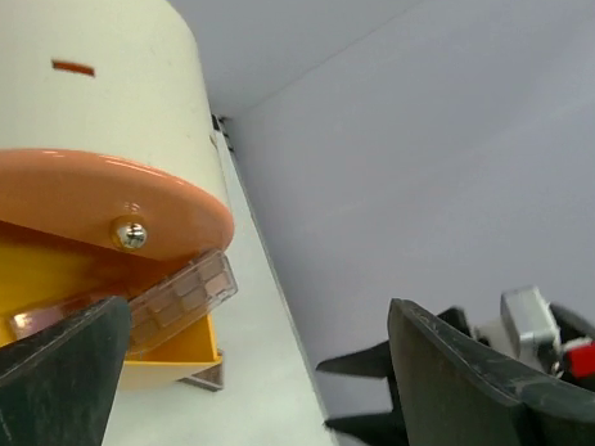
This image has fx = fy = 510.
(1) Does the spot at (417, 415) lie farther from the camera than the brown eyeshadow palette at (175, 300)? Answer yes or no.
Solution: no
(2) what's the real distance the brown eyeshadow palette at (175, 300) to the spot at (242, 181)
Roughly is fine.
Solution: about 54 centimeters
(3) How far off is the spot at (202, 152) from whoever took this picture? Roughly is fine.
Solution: about 33 centimeters
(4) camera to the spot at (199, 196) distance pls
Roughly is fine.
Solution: about 31 centimeters
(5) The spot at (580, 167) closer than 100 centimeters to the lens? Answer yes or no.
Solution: yes
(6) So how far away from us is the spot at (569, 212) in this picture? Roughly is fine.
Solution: about 70 centimeters
